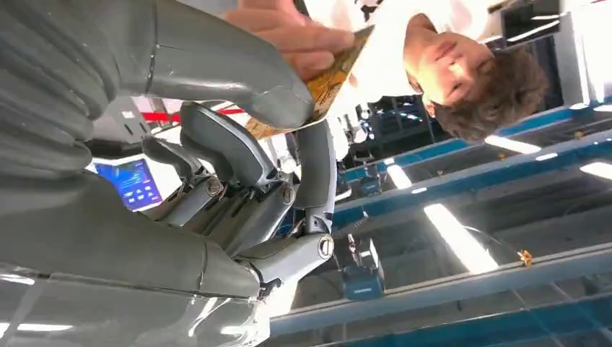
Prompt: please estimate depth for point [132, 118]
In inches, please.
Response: Approximately 50.8 inches.

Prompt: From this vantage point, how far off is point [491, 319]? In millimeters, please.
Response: Maybe 1853 millimeters.

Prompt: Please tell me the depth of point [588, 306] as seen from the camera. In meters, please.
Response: The camera is 1.787 meters from point [588, 306].

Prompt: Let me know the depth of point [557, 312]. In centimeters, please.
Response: About 180.7 centimeters.

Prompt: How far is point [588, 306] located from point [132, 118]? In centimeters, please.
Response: Roughly 259.7 centimeters in a straight line.

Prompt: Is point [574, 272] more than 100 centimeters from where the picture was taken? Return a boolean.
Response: true

